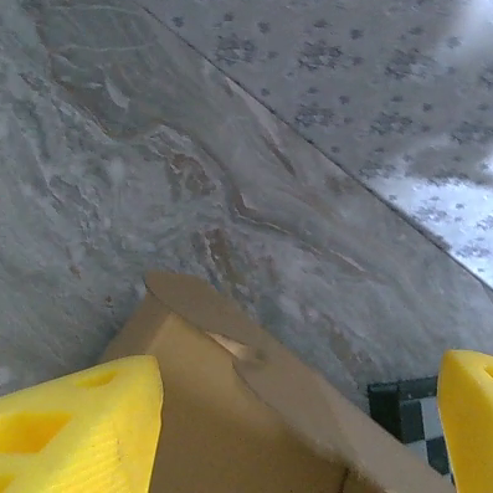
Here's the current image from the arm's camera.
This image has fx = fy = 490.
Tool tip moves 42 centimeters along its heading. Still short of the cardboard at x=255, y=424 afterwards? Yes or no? no
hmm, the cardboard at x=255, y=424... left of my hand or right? left
